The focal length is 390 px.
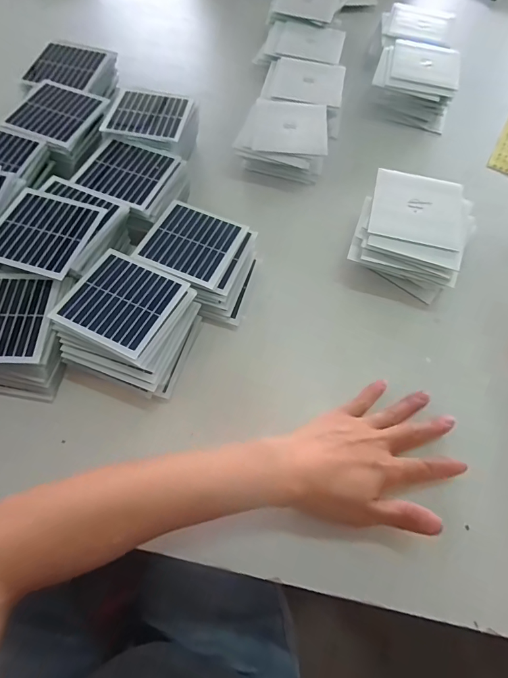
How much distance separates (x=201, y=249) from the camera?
400 millimetres

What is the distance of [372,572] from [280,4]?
2.439 ft

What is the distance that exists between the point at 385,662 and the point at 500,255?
2.821ft

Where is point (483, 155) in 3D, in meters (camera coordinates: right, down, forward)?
(0.312, -0.249, 0.532)

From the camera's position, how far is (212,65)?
0.654 m

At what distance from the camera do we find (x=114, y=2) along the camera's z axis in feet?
2.250

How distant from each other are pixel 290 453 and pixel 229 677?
29.9 cm

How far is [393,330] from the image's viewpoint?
41.0 cm

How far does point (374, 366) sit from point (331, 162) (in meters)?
0.283

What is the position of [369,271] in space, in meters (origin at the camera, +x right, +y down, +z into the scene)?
(0.128, -0.075, 0.435)

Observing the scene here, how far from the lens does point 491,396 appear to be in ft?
1.172

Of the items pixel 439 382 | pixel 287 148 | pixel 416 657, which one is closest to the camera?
pixel 439 382

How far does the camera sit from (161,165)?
1.435 ft

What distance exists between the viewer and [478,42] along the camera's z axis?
65.7 cm

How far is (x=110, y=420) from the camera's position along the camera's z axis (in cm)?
34.5

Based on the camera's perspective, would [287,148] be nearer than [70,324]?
No

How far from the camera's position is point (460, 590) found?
0.302 metres

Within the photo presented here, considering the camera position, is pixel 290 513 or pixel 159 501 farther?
pixel 290 513

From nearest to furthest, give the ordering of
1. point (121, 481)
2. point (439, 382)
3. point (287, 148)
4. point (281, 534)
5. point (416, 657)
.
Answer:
point (121, 481), point (281, 534), point (439, 382), point (287, 148), point (416, 657)

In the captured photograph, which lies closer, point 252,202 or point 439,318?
point 439,318

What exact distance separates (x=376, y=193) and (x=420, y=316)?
13.5 centimetres

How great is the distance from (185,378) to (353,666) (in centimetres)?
86.2

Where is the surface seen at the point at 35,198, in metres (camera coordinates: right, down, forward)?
(-0.223, -0.143, 0.399)
